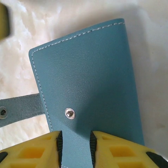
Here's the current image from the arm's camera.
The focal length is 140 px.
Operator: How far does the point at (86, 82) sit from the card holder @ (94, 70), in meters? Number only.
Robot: 0.009
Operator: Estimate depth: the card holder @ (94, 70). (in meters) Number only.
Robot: 0.081
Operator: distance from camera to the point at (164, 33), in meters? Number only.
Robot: 0.078
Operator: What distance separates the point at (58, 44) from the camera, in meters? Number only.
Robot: 0.089
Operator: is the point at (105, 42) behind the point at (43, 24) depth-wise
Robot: nope
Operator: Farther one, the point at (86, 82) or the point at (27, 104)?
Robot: point at (27, 104)
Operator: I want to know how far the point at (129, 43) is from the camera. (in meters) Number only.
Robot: 0.089
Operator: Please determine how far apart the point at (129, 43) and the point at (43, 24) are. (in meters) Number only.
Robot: 0.082
